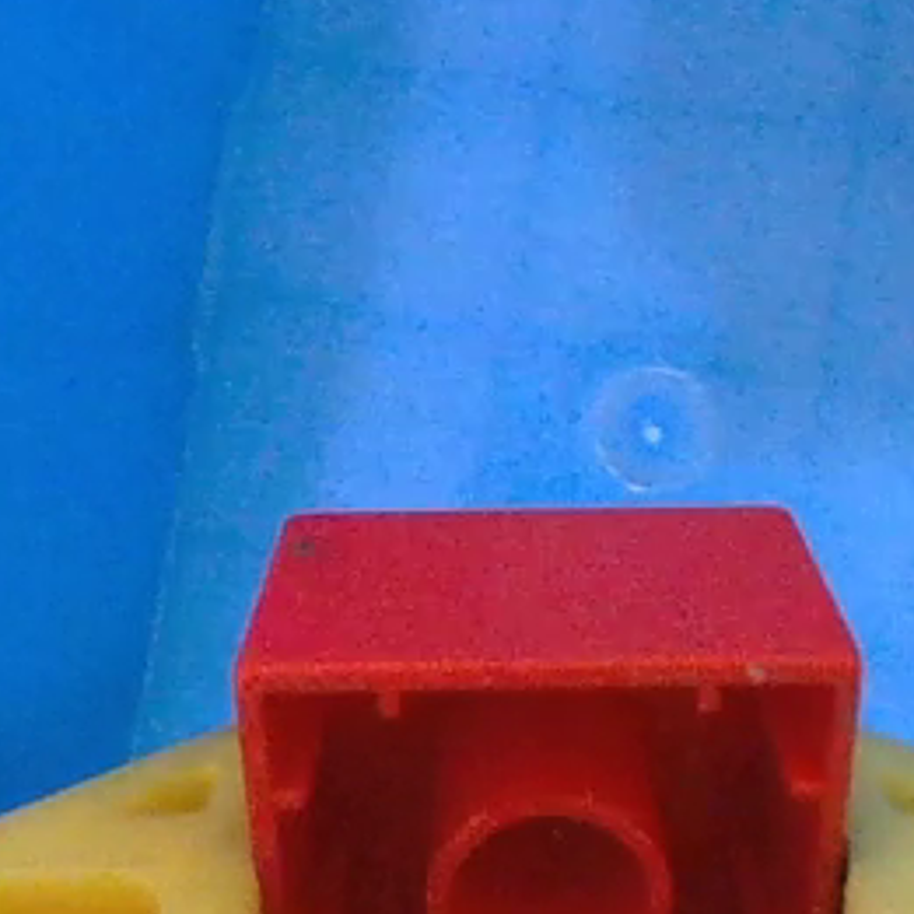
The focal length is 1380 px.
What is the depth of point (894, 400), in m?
0.180
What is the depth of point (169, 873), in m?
0.071
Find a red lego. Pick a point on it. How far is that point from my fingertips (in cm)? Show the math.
Where the fingertips would meet: at (545, 807), depth: about 9.3 cm
Red lego: at (551, 737), depth: about 7.3 cm
Forward = object depth - fingertip depth = 7.3 - 9.3 = -2.0 cm
Right of the fingertips: about 0.0 cm
Down from the fingertips: about -1.1 cm
Total distance = sqrt(forward^2 + right^2 + down^2) = sqrt((-2.0)^2 + 0.0^2 + (-1.1)^2) = 2.3 cm
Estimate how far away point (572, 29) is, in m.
0.187
